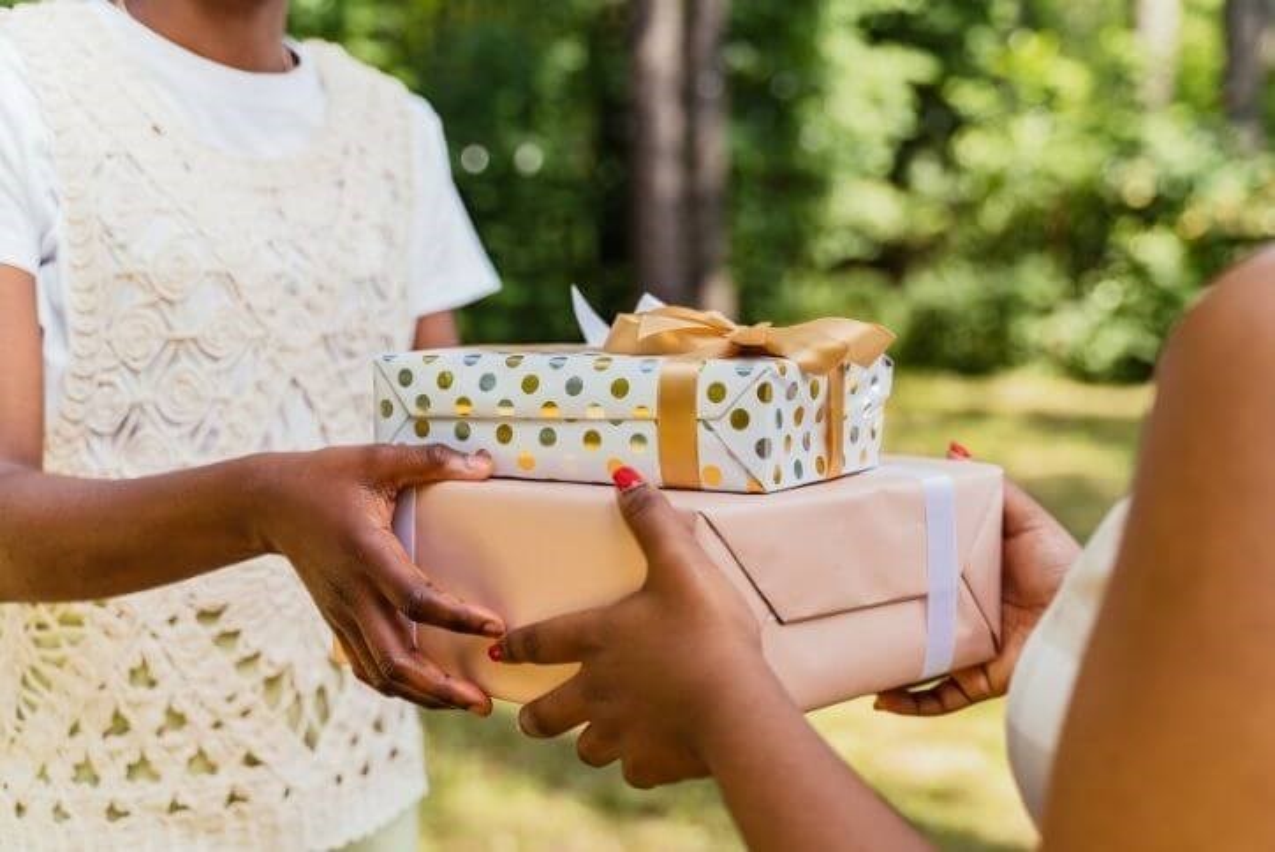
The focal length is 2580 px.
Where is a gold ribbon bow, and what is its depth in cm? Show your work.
Location: (736, 342)
Endpoints: (606, 349), (891, 342)
Size in the image = sqrt((891 - 606)^2 + (349 - 342)^2) = 285 px
Real size: about 15.1 cm
Distance = focal length * real size / size in the image = 2580 * 15.1 / 285 = 136.7 cm
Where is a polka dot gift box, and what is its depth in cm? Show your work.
Location: (654, 403)
Endpoints: (375, 403), (886, 396)
Size in the image = sqrt((886 - 375)^2 + (403 - 396)^2) = 511 px
Real size: about 26.8 cm
Distance = focal length * real size / size in the image = 2580 * 26.8 / 511 = 135.3 cm
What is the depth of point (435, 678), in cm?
135.3
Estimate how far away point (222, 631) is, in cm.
161.7
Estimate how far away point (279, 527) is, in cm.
137.6
